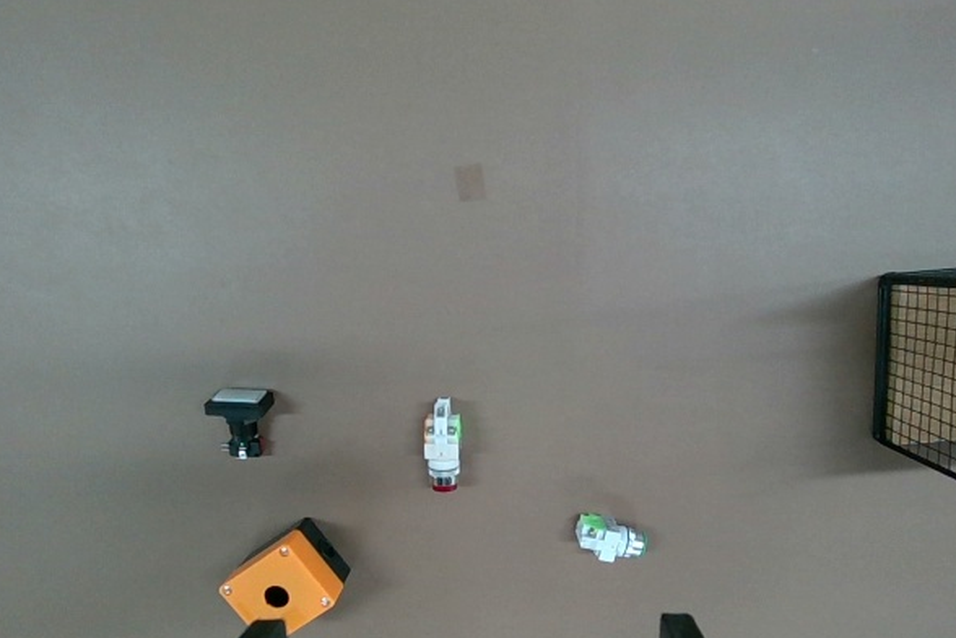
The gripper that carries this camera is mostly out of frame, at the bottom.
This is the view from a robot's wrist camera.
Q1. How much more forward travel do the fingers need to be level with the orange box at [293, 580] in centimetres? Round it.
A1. The orange box is 37 centimetres ahead.

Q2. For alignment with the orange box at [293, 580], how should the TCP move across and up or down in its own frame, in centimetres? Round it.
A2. To center the orange box at [293, 580] on the tool axis, the gripper moves 18 centimetres to the left and 13 centimetres down.

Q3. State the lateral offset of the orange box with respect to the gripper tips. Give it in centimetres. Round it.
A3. Roughly 18 centimetres to the left for the orange box.

